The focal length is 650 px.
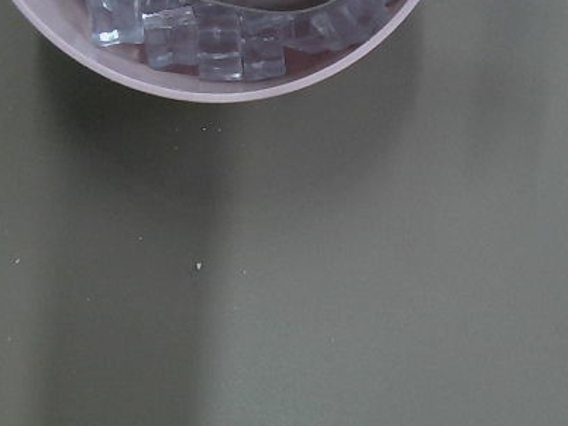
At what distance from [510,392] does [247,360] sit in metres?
0.146

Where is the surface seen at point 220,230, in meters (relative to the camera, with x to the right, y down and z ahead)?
(-0.034, 0.010, 0.358)

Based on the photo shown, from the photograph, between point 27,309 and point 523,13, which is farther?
point 27,309

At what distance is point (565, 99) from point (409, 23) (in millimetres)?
95

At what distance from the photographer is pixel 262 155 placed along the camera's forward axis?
0.355 meters

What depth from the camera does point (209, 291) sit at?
0.360m

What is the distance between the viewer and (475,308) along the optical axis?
0.353 m

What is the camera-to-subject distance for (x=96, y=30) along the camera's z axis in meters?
0.291

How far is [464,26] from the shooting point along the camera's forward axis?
345mm

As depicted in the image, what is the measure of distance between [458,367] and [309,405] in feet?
0.278

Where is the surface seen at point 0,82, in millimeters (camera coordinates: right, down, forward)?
(-152, -70, 360)

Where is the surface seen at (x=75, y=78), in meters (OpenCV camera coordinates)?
(-0.112, -0.073, 0.358)

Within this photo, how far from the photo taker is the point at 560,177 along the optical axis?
34.7 centimetres

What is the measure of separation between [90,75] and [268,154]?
10.5 cm

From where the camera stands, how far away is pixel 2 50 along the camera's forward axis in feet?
1.178

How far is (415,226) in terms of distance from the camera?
352 mm

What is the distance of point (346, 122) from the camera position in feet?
1.153

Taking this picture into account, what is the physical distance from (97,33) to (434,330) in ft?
0.747

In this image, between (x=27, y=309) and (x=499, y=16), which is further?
(x=27, y=309)

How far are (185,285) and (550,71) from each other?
0.230 m
